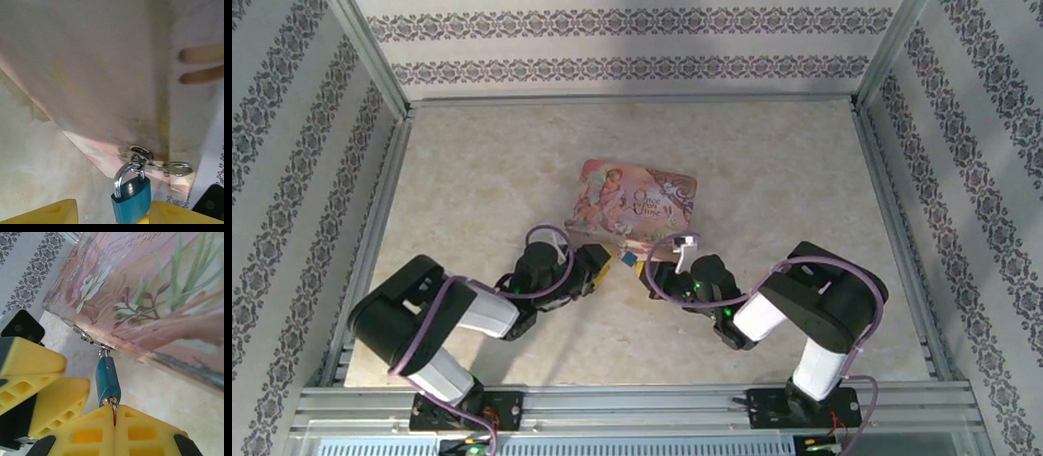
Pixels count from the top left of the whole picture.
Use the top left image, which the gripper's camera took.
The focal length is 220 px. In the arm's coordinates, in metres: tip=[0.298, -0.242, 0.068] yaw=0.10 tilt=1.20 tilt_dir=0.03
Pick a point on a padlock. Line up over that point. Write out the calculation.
Padlock: pixel (130, 200)
Spot straight below the gripper: (16, 178)
Error right in the image ≈ 0.023 m
Error up in the image ≈ -0.017 m
Image right, in the arm's axes = (cos(yaw), sin(yaw)) = (cos(0.10), sin(0.10)) = (0.995, 0.100)
Image up, in the arm's axes = (-sin(yaw), cos(yaw)) = (-0.100, 0.995)
Move = error right × image right + error up × image up = 0.023 × (0.995, 0.100) + (-0.017) × (-0.100, 0.995) = (0.025, -0.015) m
New position = tip + move = (0.298, -0.242) + (0.025, -0.015) = (0.323, -0.257) m
Distance to move = √(0.025² + (-0.015)²) = 0.029 m
Lined up before moving (within 0.02 m)? 0.029 ≥ 0.02, so no
